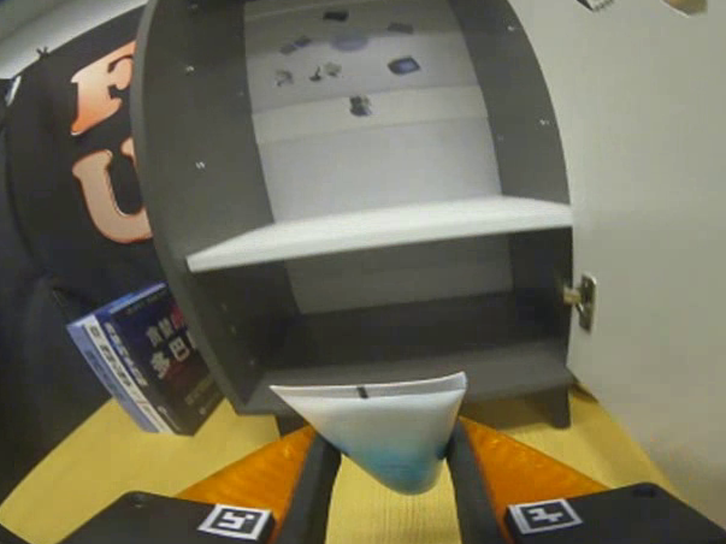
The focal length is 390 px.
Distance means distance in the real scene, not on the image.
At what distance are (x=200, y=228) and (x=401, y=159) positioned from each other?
0.37m

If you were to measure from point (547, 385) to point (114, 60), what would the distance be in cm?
129.1

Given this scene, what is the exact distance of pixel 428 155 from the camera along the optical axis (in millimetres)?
651

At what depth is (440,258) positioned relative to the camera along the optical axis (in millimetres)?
722

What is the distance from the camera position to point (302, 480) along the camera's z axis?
0.10 m

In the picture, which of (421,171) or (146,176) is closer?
(146,176)

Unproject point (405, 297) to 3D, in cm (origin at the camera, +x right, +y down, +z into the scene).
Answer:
(8.0, 5.7, 75.1)

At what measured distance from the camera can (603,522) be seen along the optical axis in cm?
5.8

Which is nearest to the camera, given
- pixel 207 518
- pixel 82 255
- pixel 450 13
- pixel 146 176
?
pixel 207 518

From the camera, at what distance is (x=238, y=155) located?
58.7cm

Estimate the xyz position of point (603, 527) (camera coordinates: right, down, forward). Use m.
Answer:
(0.052, 0.064, 0.056)

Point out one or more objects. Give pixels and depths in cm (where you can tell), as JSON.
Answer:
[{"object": "grey cabinet", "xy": [356, 170], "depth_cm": 66.9}, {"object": "boxed package", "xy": [152, 356]}]

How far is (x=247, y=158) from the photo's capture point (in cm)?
61.5

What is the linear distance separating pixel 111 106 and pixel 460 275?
1.00 m

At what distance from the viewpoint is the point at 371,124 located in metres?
0.64

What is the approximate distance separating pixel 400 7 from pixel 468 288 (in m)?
0.64

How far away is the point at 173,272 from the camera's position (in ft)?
1.32

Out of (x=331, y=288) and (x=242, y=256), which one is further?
(x=331, y=288)
